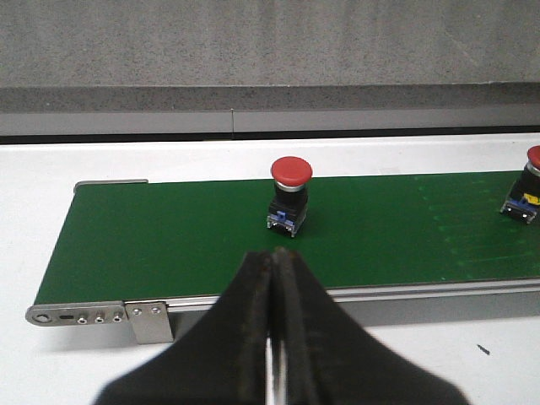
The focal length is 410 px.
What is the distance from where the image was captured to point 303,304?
86mm

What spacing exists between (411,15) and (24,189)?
27.82 inches

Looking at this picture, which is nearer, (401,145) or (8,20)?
(401,145)

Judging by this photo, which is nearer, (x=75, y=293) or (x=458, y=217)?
(x=75, y=293)

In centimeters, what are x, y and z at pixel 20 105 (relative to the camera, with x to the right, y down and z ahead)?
(-34.2, -10.8, 57.0)

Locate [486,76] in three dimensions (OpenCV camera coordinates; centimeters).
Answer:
(31.5, -15.7, 60.9)

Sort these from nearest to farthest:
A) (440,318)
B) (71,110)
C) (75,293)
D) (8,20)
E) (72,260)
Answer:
(75,293), (72,260), (440,318), (71,110), (8,20)

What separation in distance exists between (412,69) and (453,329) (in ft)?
1.224

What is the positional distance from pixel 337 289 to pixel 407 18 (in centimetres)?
58.9

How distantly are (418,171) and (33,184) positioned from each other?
0.527 m

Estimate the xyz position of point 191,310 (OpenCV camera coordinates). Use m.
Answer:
(-0.070, 0.112, 0.368)

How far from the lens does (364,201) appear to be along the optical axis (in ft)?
1.486

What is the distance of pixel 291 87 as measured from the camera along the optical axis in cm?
57.7

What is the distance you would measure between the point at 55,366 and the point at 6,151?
0.359m

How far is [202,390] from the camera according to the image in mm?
58

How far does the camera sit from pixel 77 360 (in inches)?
15.05

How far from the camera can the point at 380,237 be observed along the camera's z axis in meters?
0.416

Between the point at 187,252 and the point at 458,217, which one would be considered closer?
the point at 187,252

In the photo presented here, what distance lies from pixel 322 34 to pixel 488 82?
0.270 m

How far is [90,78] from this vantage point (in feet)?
1.859

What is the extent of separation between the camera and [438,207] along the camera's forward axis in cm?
44.9

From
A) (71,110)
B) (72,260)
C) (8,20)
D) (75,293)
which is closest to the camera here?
(75,293)

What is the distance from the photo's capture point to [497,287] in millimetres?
385
